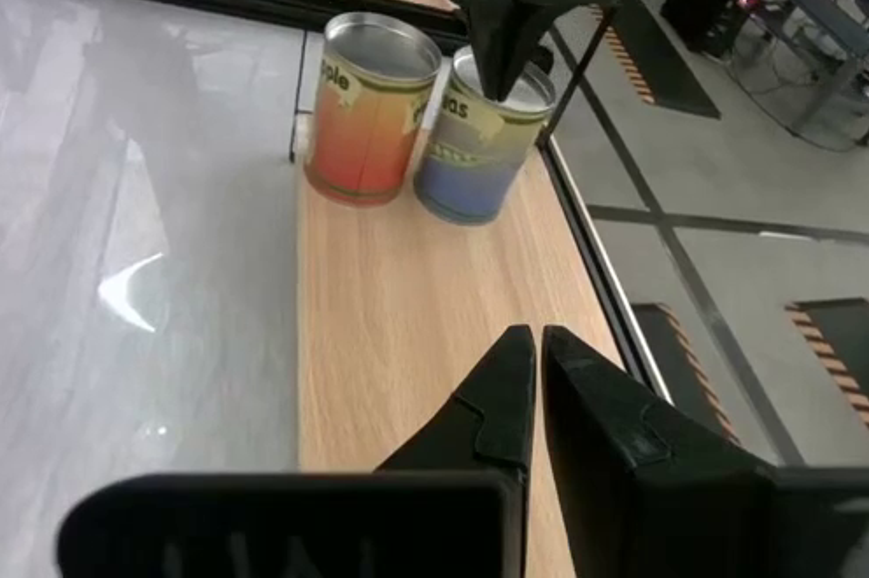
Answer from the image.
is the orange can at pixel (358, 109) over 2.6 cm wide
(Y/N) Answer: Y.
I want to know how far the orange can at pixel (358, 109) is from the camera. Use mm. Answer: 317 mm.
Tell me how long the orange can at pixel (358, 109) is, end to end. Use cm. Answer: 11.3 cm.
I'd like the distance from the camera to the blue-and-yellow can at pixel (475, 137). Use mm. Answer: 345 mm.
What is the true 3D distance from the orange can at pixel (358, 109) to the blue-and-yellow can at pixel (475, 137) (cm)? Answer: 7.0 cm.
